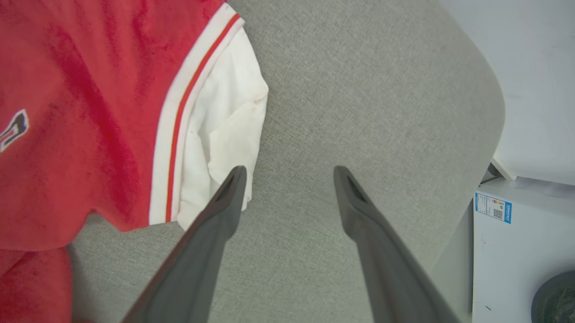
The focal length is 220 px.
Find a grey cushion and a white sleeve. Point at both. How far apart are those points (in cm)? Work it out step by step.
Grey cushion: pixel (386, 100), depth: about 21.9 cm
White sleeve: pixel (228, 112), depth: about 16.8 cm
Offset across the image: about 14.7 cm
Depth offset = 21.9 - 16.8 = 5.1 cm
Total distance = sqrt(offset across the image^2 + depth offset^2) = sqrt(14.7^2 + 5.1^2) = 15.6 cm
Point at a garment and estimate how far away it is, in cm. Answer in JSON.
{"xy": [108, 62], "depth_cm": 14.8}
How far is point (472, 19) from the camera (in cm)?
37.7
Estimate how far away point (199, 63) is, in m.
0.158
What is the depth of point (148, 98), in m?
0.155
